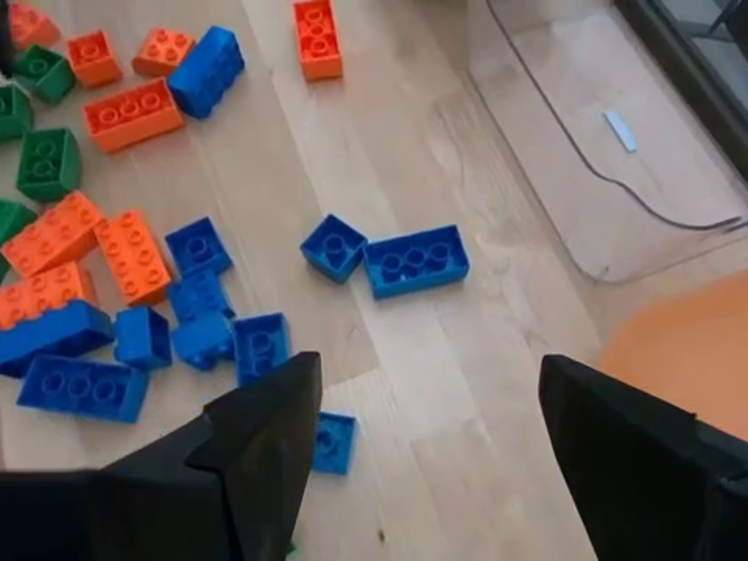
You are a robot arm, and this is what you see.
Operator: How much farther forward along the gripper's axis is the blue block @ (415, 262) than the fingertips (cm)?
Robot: 22.6 cm
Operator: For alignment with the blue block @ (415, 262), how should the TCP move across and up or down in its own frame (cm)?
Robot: 0.6 cm right and 5.0 cm down
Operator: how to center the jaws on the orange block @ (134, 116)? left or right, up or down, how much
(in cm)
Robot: 19.8 cm left and 4.1 cm up
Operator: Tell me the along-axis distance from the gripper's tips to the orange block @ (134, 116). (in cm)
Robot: 29.3 cm
